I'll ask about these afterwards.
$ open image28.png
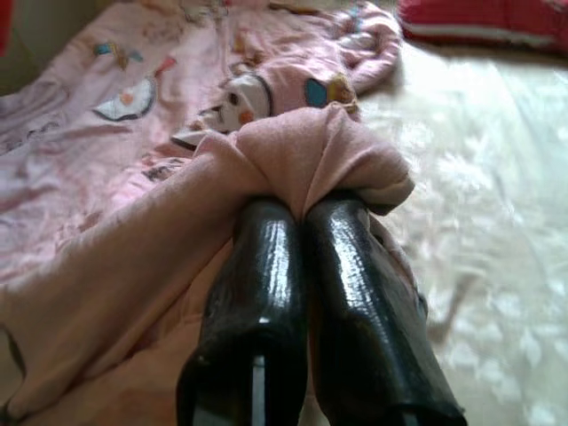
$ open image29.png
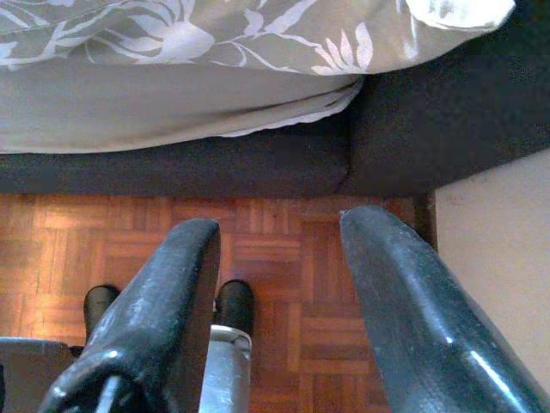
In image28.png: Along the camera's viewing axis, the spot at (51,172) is 54.6 cm out.
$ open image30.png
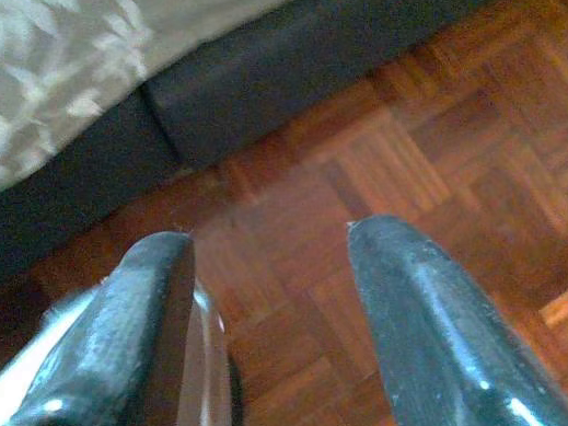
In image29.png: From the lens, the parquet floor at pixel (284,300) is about 67.4 cm away.
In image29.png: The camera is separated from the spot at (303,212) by 69.3 cm.
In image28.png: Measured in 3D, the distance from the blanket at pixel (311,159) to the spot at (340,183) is 0.9 cm.
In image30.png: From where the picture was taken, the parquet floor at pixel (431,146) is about 66.2 cm away.
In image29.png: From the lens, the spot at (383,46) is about 19.7 cm away.
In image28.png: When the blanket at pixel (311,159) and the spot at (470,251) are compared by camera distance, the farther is the spot at (470,251).
